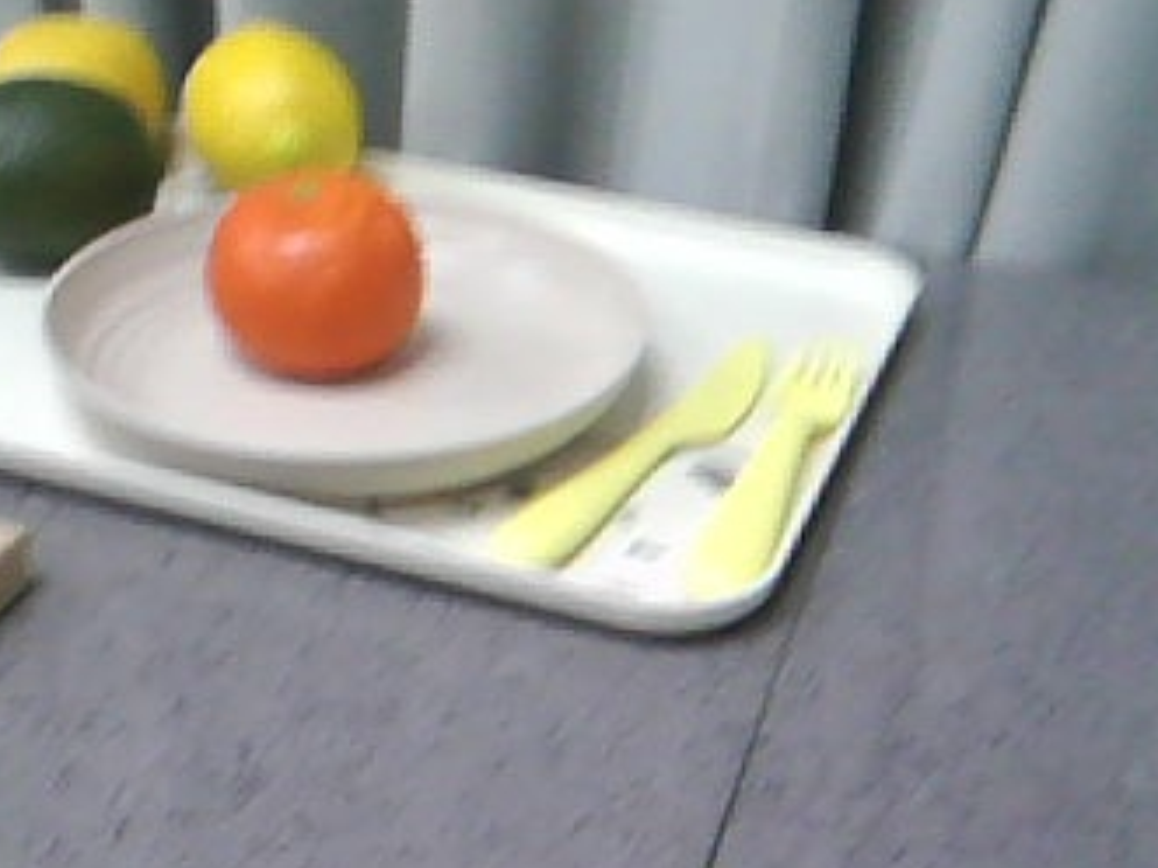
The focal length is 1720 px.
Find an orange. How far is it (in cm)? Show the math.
Pixel: (313, 257)
Edges: (208, 274), (425, 274)
Size in the image = 425 - 208 = 217 px
Real size ≈ 6.9 cm
Distance = focal length × real size / size in the image = 1720 × 6.9 / 217 = 54.7 cm
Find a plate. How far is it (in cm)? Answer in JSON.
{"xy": [530, 337], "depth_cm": 61.5}
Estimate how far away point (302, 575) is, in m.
0.493
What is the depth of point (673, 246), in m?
0.678
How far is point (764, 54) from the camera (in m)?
0.678
